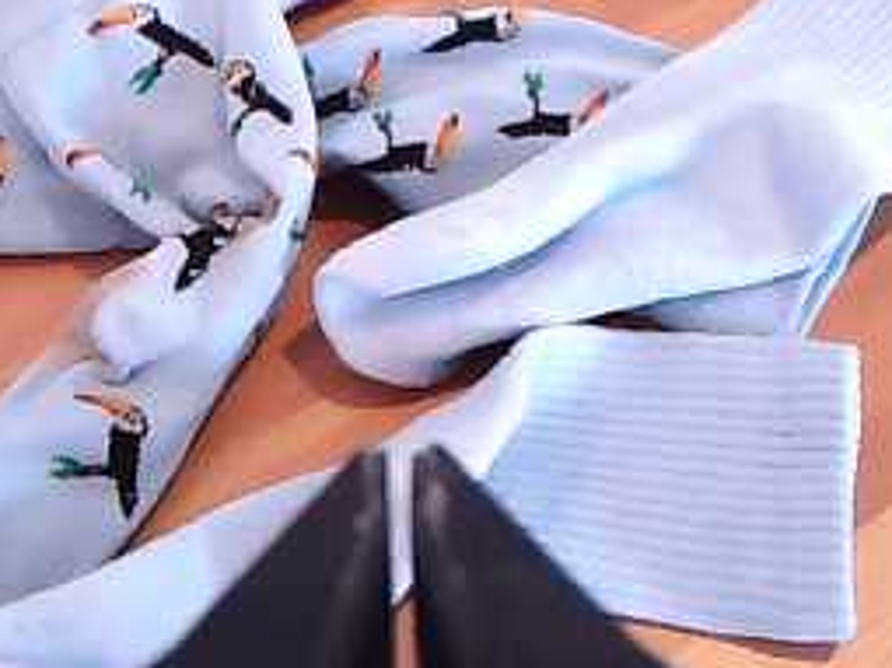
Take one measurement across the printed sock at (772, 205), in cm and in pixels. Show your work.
Physical span: about 6.7 cm
Opposite edges: (670, 65), (830, 285)
Span in pixels = sqrt((830 - 670)^2 + (285 - 65)^2) = 272 px
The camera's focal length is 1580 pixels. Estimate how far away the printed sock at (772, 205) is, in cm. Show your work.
Depth = focal length * physical span / span in pixels = 1580 * 6.7 / 272 = 38.9 cm
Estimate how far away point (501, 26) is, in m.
0.40
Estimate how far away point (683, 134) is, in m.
0.38
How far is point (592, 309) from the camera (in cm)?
36.2
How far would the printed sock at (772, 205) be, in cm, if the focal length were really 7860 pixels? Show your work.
Depth = focal length * physical span / span in pixels = 7860 * 6.7 / 272 = 193.6 cm
